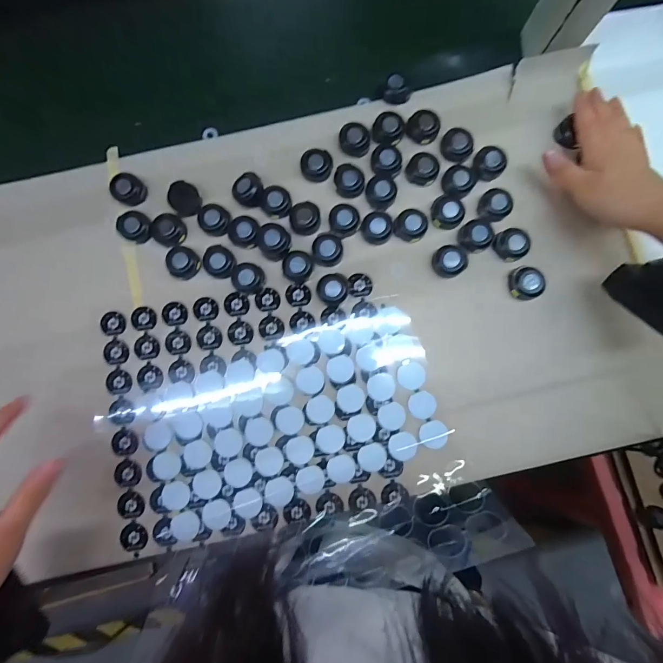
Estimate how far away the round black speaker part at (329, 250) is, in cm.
31.2
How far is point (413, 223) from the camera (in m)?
0.31
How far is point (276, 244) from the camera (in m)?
0.30
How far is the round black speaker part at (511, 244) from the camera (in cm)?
31.2
